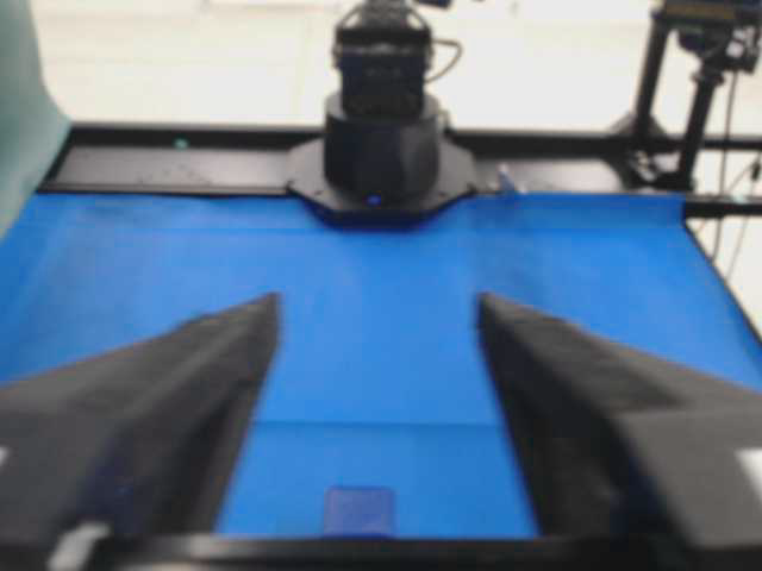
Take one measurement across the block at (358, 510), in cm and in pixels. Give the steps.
True size ≈ 3.8 cm
Opposite edges: (324, 510), (394, 510)
Size in pixels = 394 - 324 = 70 px
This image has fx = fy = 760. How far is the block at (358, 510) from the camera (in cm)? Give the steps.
Distance = focal length * true size / size in pixels = 760 * 3.8 / 70 = 41.3 cm
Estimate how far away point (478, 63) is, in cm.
281.3
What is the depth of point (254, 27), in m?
3.319
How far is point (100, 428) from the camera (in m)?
0.091
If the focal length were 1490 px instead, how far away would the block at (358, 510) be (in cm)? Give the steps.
Distance = focal length * true size / size in pixels = 1490 * 3.8 / 70 = 80.9 cm
